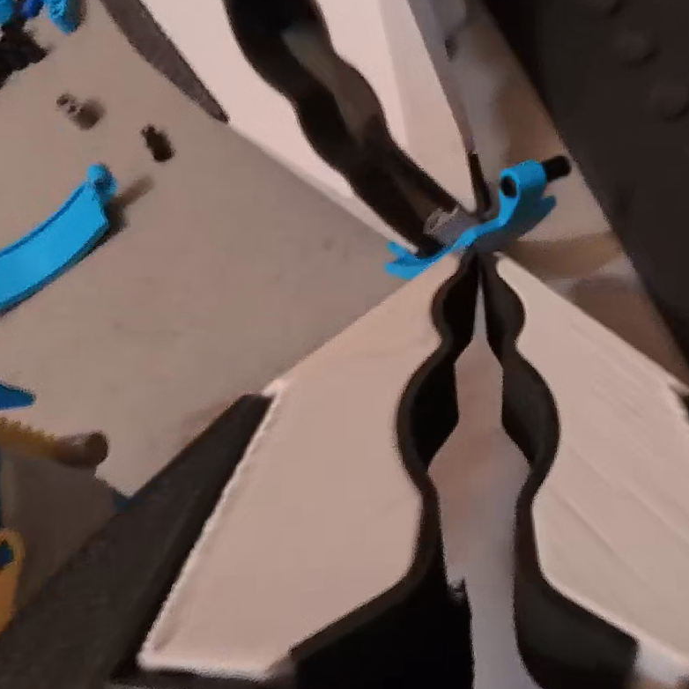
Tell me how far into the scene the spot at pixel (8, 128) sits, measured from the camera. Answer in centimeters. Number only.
31.2
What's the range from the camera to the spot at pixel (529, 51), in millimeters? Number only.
203
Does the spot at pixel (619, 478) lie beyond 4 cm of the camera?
yes
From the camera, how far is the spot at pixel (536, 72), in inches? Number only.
7.9
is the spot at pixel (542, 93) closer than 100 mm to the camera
no
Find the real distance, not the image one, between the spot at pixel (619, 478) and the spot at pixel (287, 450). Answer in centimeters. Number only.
4.0
